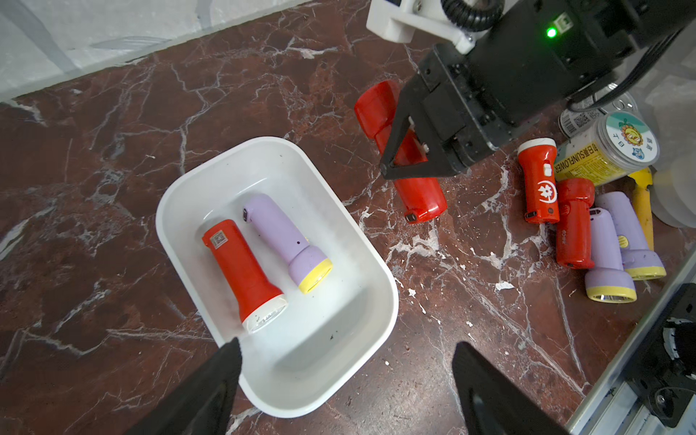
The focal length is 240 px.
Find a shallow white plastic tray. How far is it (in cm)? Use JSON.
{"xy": [303, 355], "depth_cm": 27.3}
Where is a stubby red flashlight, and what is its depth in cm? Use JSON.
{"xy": [535, 151], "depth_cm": 36.7}
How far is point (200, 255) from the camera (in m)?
0.284
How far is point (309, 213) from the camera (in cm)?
32.4
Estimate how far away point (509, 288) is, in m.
0.335
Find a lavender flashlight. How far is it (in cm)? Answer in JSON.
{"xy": [310, 266], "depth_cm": 26.2}
